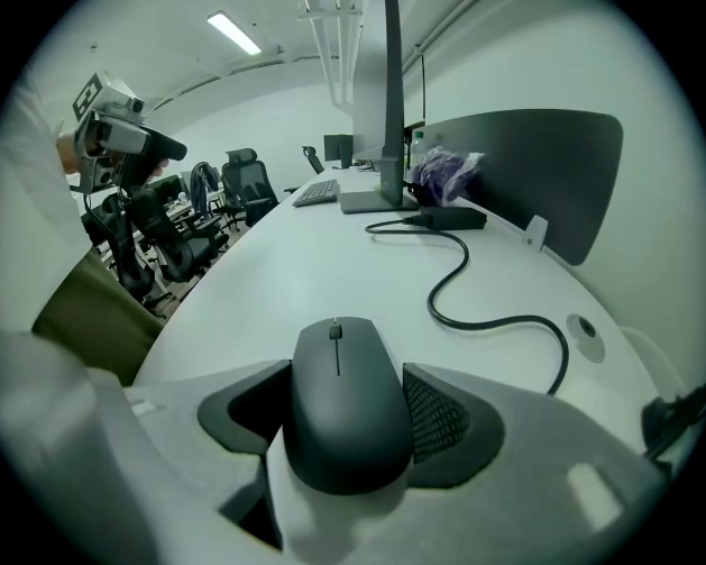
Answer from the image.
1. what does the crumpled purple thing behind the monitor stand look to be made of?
It looks like thin, crinkly plastic, like a bag or wrapper.
2. If I'm looking through this camera, how far away is the surface at (218, 269)?
229 millimetres
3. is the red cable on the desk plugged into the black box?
the cable is black, not red
4. Would you say the dark grey computer mouse at (346, 406) is behind the surface at (477, 313), depth-wise, from the camera's view?
No
5. distance the surface at (219, 203) and the dark grey computer mouse at (346, 406)
3768 millimetres
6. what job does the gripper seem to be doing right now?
It seems to be picking up or placing a computer mouse on the desk.
